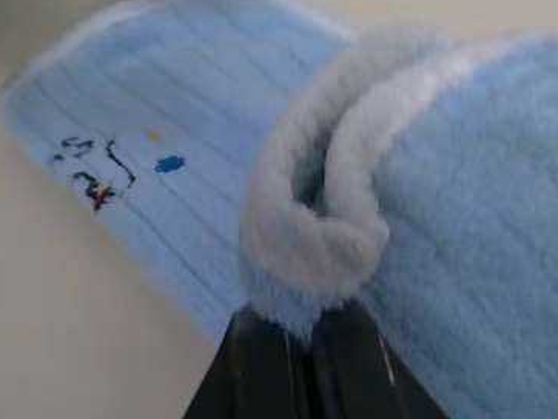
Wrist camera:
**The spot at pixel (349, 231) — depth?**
about 8.3 cm

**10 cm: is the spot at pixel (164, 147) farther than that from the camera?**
yep

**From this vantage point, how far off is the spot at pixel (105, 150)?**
about 20.1 cm

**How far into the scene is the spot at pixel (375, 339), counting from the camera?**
about 7.2 cm

